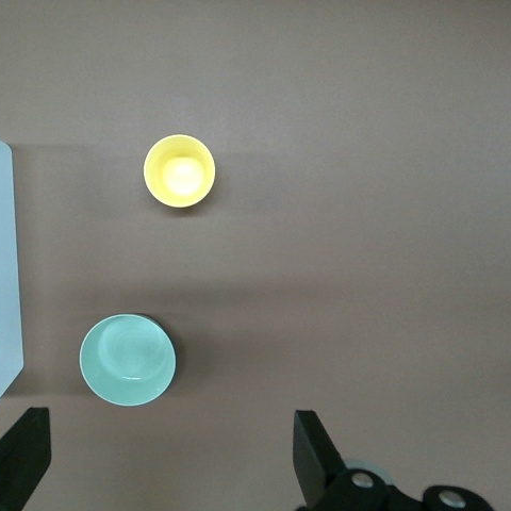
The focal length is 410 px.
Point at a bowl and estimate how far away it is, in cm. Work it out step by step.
Position in the image: (127, 359)
Opposite edges: (80, 359), (175, 359)
Apparent size = 175 - 80 = 95 px
Real size ≈ 12.0 cm
Depth = focal length * real size / apparent size = 410 * 12.0 / 95 = 51.8 cm
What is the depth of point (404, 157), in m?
0.52
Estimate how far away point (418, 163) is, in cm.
51.7
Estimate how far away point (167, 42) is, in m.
0.49
